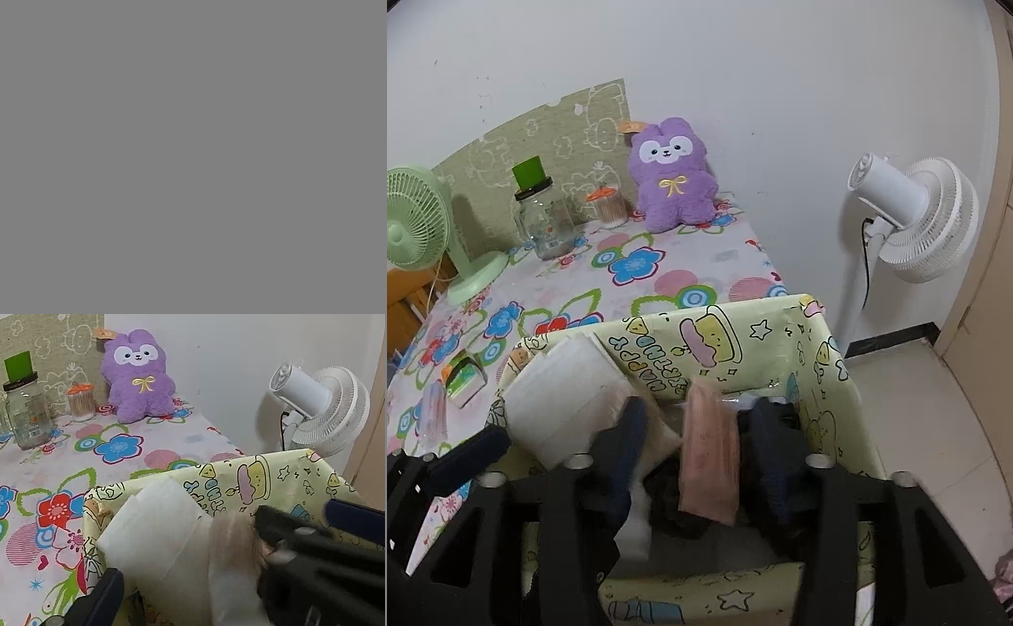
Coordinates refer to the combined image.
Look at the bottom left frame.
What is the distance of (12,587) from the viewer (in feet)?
0.632

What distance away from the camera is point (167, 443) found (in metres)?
0.411

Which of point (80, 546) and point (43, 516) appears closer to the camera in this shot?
point (80, 546)

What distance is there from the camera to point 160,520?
0.458ft

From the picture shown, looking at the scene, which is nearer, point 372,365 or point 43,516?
point 43,516

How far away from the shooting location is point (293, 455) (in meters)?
0.207

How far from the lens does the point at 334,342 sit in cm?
71.9

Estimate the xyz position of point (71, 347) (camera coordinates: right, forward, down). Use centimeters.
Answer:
(-27.1, 47.8, -28.8)

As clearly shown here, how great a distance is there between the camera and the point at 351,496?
168mm

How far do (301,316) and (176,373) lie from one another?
45.0cm

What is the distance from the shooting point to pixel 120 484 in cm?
16.6

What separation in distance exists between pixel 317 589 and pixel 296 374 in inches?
24.65

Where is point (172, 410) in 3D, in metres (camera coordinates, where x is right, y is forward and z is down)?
(-0.040, 0.506, -0.122)

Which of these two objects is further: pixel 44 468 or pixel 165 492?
pixel 44 468

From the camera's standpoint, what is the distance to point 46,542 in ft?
0.803

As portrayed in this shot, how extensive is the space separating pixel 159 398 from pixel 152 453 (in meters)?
0.148

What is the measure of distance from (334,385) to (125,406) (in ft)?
1.783
